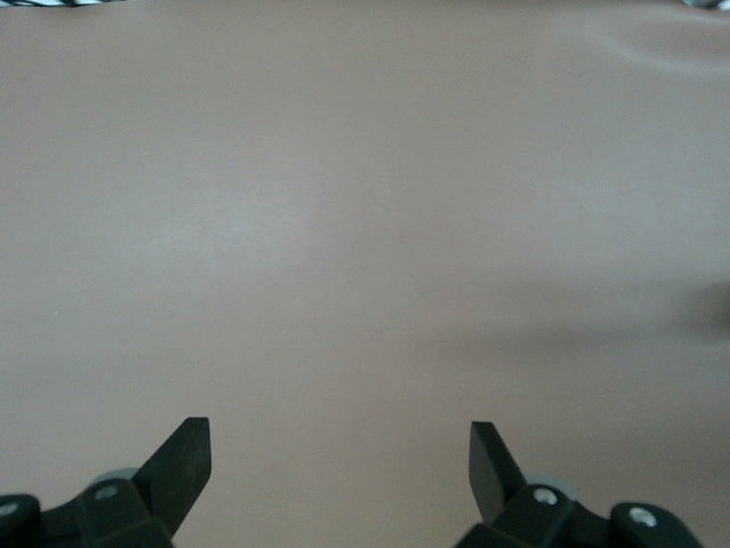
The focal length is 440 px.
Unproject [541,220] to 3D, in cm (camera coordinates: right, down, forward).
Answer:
(23.9, -8.0, 61.0)

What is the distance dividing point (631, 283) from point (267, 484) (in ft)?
1.945

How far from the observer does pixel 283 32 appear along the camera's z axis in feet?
1.972

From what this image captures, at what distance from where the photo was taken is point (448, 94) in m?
0.602

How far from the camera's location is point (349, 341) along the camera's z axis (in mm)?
627

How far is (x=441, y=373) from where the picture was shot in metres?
0.627

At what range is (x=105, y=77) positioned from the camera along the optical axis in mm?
610

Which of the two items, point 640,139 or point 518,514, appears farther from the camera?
point 640,139

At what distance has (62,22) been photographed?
0.606 m

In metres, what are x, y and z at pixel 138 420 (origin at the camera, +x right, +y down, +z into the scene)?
(-0.336, 0.207, 0.641)

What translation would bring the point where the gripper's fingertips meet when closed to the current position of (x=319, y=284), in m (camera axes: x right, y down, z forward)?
(-0.058, -0.054, 0.459)

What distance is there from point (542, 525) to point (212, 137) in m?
0.629

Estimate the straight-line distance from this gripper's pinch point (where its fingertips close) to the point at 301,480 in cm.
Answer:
53.7

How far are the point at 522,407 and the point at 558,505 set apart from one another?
1.871ft

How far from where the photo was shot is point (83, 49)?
1.994ft

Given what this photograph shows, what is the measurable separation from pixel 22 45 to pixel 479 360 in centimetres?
77.3

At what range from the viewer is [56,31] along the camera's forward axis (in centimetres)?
60.7

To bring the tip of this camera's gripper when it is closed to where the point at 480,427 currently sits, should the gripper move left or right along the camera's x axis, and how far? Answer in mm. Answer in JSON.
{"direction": "right", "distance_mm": 47}

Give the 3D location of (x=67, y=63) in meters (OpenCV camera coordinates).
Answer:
(-0.418, -0.300, 0.610)

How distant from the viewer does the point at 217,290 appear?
24.68 inches

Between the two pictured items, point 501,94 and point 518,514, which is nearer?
point 518,514

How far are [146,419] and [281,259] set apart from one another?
12.13 inches

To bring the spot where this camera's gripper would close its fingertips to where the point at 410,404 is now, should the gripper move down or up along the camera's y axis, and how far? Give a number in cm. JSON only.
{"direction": "down", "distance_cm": 11.7}

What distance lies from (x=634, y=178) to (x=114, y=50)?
2.428ft

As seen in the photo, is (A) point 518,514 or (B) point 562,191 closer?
(A) point 518,514
